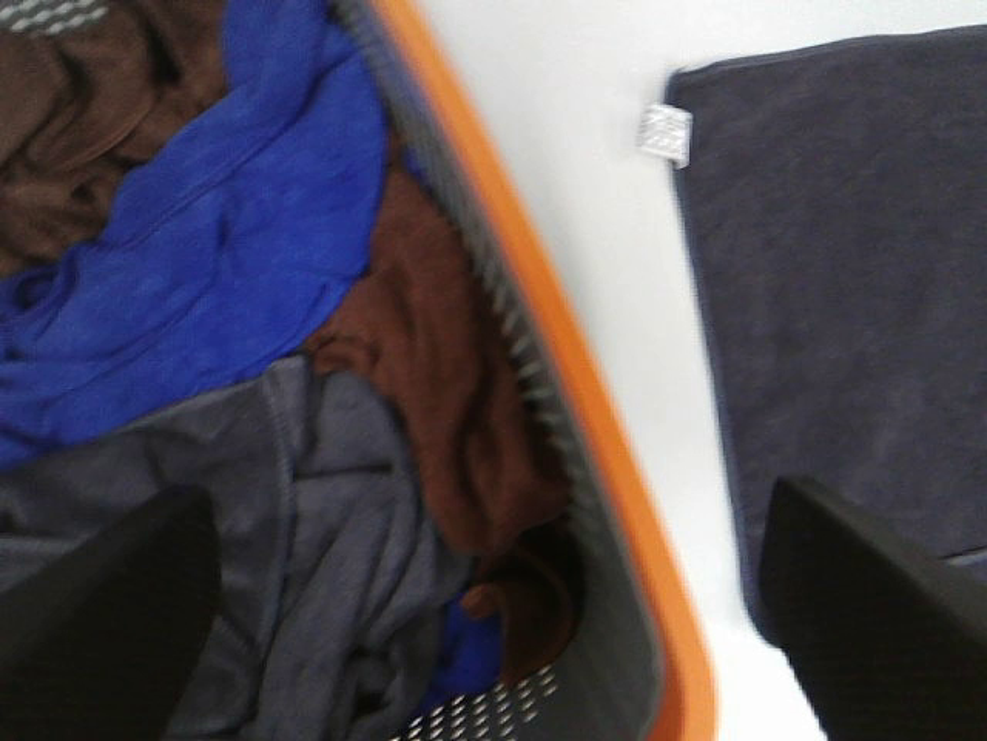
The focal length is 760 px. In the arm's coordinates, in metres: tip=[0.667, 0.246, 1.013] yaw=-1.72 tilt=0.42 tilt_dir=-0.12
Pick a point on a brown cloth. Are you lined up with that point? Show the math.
Brown cloth: at (449, 402)
Going straight down, the gripper lands at: (484, 439)
Offset right in the picture ~ -0.015 m
Offset up in the picture ~ 0.015 m
Picture right, in the arm's axes = (cos(yaw), sin(yaw)) = (cos(-1.72), sin(-1.72)) = (-0.149, -0.989)
Picture up, in the arm's axes = (-sin(yaw), cos(yaw)) = (0.989, -0.149)
Move = offset right * picture right + offset up * picture up = -0.015 * (-0.149, -0.989) + 0.015 * (0.989, -0.149) = (0.017, 0.013) m
Goal = tip + move = (0.667, 0.246) + (0.017, 0.013) = (0.684, 0.259) m
Distance to move = sqrt(0.017**2 + 0.013**2) = 0.021 m
Lined up (within 0.02 m)? 0.021 >= 0.02, so no
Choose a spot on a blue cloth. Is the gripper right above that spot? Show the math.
Blue cloth: at (202, 263)
Going straight down, the gripper lands at: (484, 439)
Offset right in the picture ~ -0.134 m
Offset up in the picture ~ 0.077 m
Picture right, in the arm's axes = (cos(yaw), sin(yaw)) = (cos(-1.72), sin(-1.72)) = (-0.149, -0.989)
Picture up, in the arm's axes = (-sin(yaw), cos(yaw)) = (0.989, -0.149)
Move = offset right * picture right + offset up * picture up = -0.134 * (-0.149, -0.989) + 0.077 * (0.989, -0.149) = (0.096, 0.121) m
Goal = tip + move = (0.667, 0.246) + (0.096, 0.121) = (0.763, 0.367) m
Distance to move = sqrt(0.096**2 + 0.121**2) = 0.154 m
Lined up (within 0.02 m)? 0.154 >= 0.02, so no
